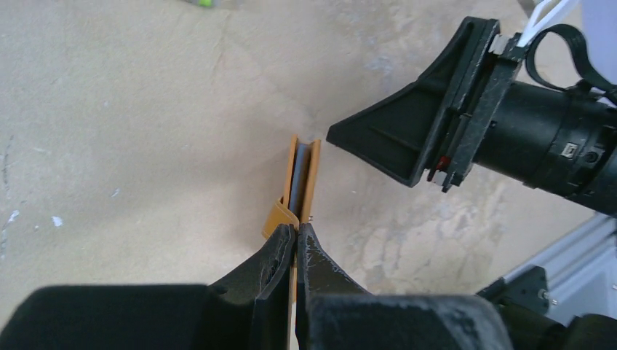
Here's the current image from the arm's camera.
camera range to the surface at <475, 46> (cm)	16.6
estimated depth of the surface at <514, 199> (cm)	39.3
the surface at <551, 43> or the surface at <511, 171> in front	surface at <511, 171>
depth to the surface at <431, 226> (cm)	33.6
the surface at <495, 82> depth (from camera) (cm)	16.7
